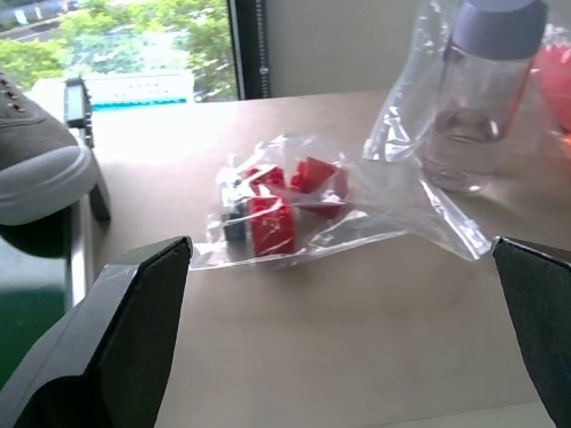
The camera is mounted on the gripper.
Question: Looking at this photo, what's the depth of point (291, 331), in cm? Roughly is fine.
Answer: About 28 cm

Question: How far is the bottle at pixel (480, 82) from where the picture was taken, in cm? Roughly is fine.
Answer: About 32 cm

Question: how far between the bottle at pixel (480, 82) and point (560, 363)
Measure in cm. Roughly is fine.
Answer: About 29 cm

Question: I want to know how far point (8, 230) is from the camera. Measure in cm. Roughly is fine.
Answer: About 28 cm

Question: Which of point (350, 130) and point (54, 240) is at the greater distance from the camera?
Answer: Point (350, 130)

